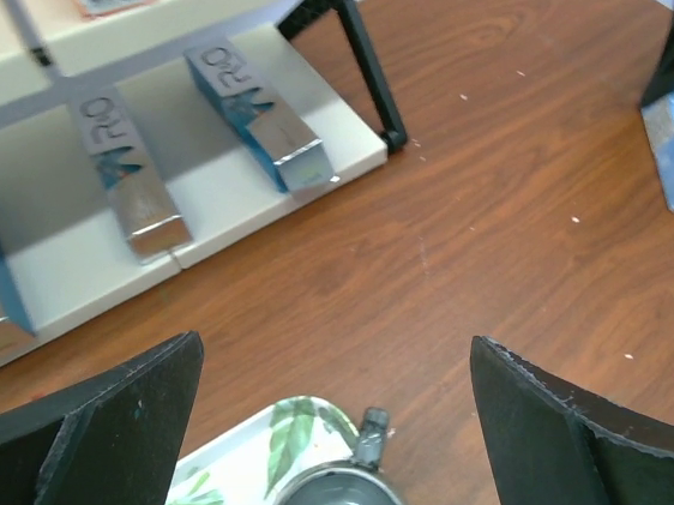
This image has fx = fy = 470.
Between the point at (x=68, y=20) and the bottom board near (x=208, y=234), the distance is 8 inches.
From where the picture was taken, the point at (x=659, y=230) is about 17 inches away.
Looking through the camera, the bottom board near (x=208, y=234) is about 17 inches away.
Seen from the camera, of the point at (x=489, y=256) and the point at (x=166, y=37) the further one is the point at (x=489, y=256).
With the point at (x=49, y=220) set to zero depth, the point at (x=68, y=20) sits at -8 inches.
